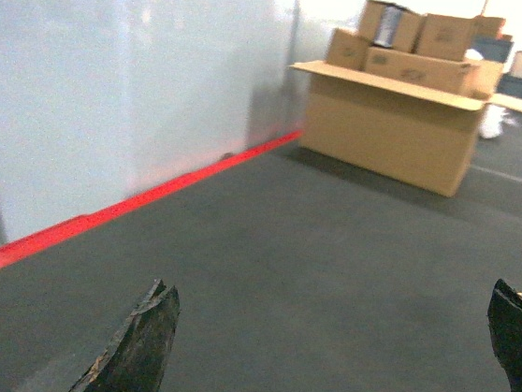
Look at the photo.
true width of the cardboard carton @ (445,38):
12.4cm
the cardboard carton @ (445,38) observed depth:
94.7cm
